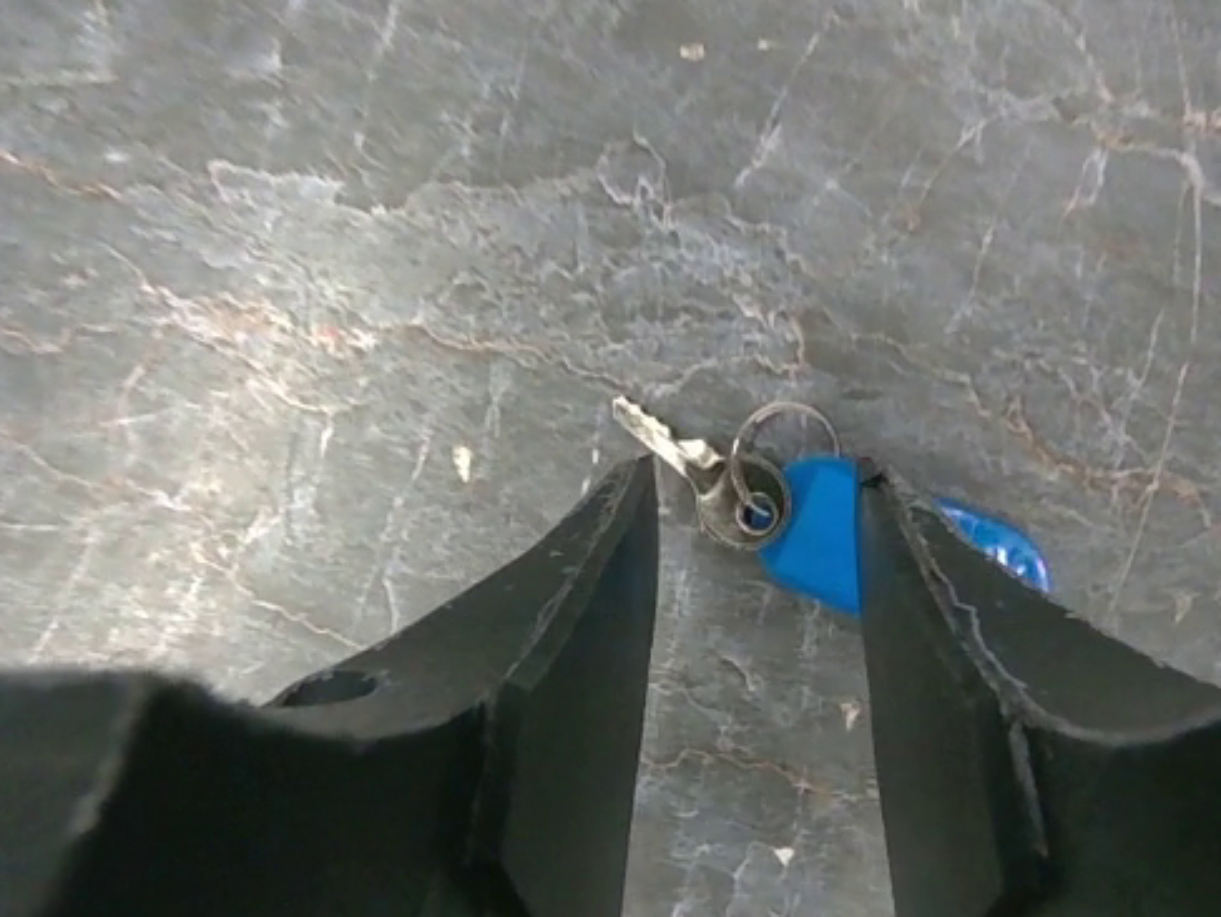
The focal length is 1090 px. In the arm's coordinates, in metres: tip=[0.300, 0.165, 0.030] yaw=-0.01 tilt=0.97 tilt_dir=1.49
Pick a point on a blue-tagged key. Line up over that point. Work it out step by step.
Blue-tagged key: at (812, 558)
Spot straight below the gripper: (740, 478)
Error right in the image ≈ 0.011 m
Error up in the image ≈ -0.012 m
Image right, in the arm's axes = (cos(yaw), sin(yaw)) = (cos(-0.01), sin(-0.01)) = (1.000, -0.010)
Image up, in the arm's axes = (-sin(yaw), cos(yaw)) = (0.010, 1.000)
Move = error right · image right + error up · image up = 0.011 · (1.000, -0.010) + (-0.012) · (0.010, 1.000) = (0.011, -0.012) m
New position = tip + move = (0.300, 0.165) + (0.011, -0.012) = (0.311, 0.153) m
Distance to move = √(0.011² + (-0.012)²) = 0.016 m
Lined up to begin with (within 0.02 m)? 0.016 < 0.02, so yes
